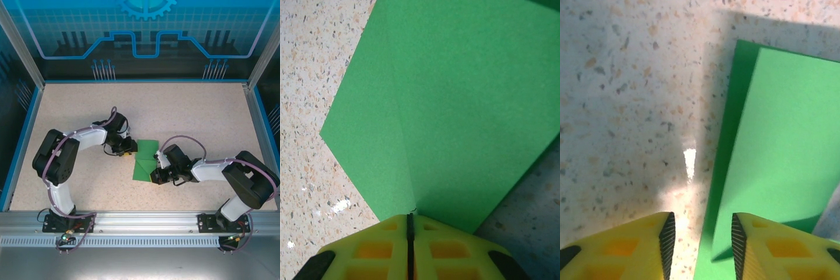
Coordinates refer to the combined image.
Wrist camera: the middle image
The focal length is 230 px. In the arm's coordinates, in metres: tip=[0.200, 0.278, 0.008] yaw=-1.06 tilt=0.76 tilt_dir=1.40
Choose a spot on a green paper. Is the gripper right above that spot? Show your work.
Green paper: pixel (465, 105)
Where the gripper would land: (411, 226)
Gap right in the image ≈ 0.026 m
Gap up in the image ≈ 0.046 m
Image right, in the arm's axes = (cos(yaw), sin(yaw)) = (cos(-1.06), sin(-1.06)) = (0.489, -0.872)
Image up, in the arm's axes = (-sin(yaw), cos(yaw)) = (0.872, 0.489)
Move = gap right × image right + gap up × image up = 0.026 × (0.489, -0.872) + 0.046 × (0.872, 0.489) = (0.053, 0.000) m
Target = tip + move = (0.200, 0.278) + (0.053, 0.000) = (0.253, 0.278) m
Distance to move = √(0.053² + 0.000²) = 0.053 m
Lined up (within 0.02 m)? 0.053 ≥ 0.02, so no
